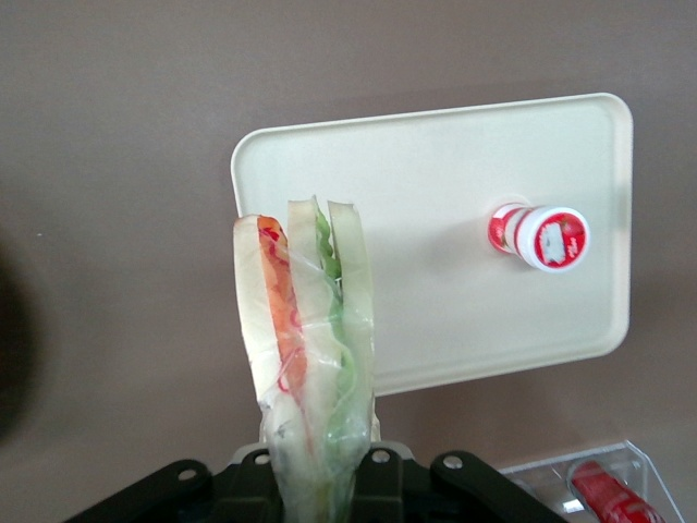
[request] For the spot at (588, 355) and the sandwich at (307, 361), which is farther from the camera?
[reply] spot at (588, 355)
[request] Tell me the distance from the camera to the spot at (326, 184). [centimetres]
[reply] 38.3
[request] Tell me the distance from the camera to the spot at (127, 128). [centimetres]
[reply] 35.5
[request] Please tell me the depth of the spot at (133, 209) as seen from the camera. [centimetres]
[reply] 36.9
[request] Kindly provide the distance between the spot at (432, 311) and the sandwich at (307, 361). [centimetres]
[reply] 29.4
